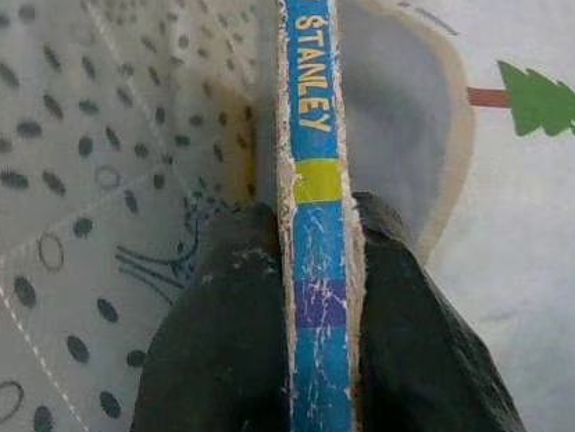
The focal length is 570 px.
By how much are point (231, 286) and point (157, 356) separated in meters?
0.011

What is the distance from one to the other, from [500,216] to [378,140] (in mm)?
55

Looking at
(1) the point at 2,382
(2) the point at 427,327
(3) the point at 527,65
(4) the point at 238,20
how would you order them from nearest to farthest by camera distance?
(2) the point at 427,327, (1) the point at 2,382, (3) the point at 527,65, (4) the point at 238,20

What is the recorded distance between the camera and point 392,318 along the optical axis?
6.3 cm

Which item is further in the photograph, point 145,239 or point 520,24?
point 520,24

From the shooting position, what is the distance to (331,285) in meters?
0.065

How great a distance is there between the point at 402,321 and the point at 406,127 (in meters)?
0.169

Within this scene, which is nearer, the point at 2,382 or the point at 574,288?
the point at 2,382

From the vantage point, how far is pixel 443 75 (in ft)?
0.736

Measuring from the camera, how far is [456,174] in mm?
205

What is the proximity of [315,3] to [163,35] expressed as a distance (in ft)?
0.457

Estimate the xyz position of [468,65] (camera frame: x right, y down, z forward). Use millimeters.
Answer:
(71, -59, 223)

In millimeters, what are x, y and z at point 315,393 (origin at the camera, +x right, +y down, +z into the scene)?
(3, 19, 62)

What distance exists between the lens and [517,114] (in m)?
0.211

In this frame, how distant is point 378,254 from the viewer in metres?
0.070

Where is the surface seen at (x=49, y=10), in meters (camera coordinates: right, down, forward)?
(-0.072, -0.062, 0.165)

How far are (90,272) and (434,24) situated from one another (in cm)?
17.0

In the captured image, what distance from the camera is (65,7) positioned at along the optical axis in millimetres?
172

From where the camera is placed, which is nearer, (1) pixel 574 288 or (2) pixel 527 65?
(1) pixel 574 288

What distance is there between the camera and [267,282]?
67 mm

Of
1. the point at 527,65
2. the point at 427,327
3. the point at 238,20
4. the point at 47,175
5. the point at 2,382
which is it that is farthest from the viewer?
the point at 238,20

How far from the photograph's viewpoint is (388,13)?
245 millimetres

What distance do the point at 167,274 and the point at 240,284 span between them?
108 millimetres
